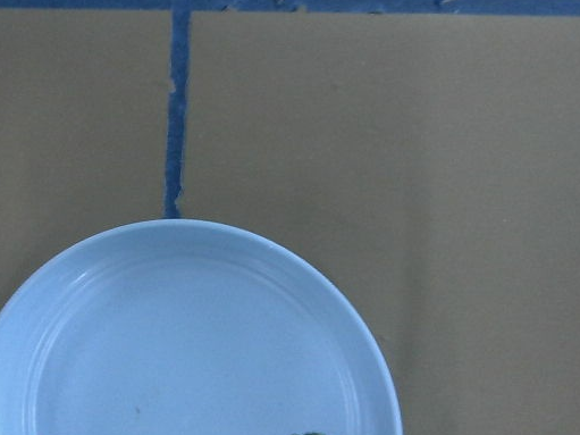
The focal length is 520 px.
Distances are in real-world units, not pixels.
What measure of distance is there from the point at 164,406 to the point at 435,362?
13.6 cm

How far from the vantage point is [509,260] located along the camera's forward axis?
261 millimetres

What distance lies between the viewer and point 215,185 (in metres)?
0.264

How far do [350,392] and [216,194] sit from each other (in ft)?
0.382

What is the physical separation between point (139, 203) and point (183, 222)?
3.9 centimetres

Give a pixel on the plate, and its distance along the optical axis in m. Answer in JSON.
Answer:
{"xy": [131, 365], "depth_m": 0.263}

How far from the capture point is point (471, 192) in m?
0.261

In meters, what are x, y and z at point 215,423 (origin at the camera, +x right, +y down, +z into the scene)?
(-0.037, 0.102, 0.262)

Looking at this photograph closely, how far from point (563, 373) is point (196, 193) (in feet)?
0.654

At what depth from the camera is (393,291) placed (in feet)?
0.861

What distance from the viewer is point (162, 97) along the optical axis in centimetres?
26.5

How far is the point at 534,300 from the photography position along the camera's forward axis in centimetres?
26.1

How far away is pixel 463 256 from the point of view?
0.859 feet

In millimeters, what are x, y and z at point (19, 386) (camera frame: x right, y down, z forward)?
(-133, 83, 255)

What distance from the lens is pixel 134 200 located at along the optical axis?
266 mm
